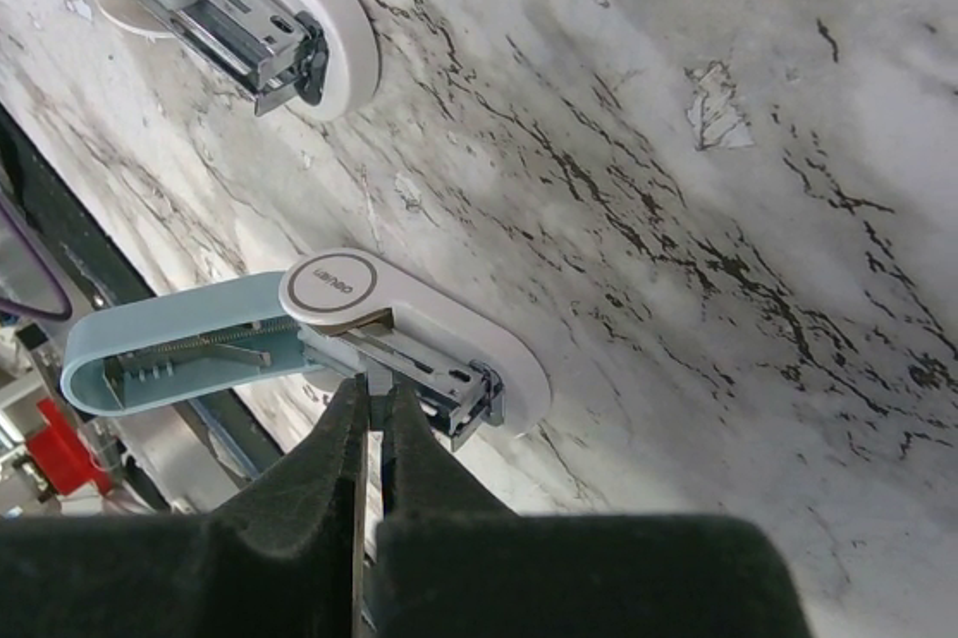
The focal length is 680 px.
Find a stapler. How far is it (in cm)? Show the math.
Position in the image: (344, 312)
Opposite edges: (83, 318), (538, 363)
Size in the image = sqrt((538 - 83)^2 + (363 - 318)^2) = 457 px
True size ≈ 10.3 cm
Depth = focal length * true size / size in the image = 680 * 10.3 / 457 = 15.3 cm
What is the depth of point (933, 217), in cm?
7.5
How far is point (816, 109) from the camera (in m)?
0.077
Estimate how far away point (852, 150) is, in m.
0.077
